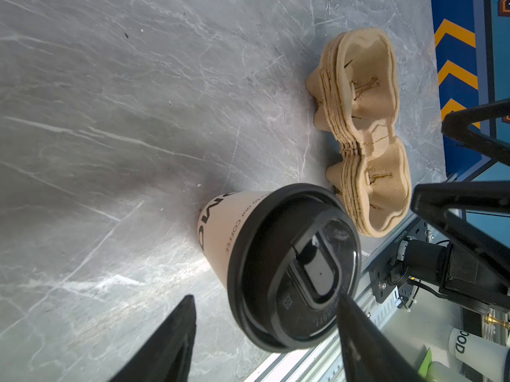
Question: Does reaching the black lid at x=293, y=261 mean moving the hand left or right? Reply in plain English.
Answer: Confirmed: right.

Question: Determine the axial distance between the fingertips and the black lid at x=293, y=261. Answer in inches. Reply in plain English.
Answer: The black lid at x=293, y=261: 0.6 inches.

Question: Up-down offset from the TCP line to the black lid at x=293, y=261, per the wrist camera? Answer in inches. Reply in plain English.
Answer: Go 0.3 inches up.

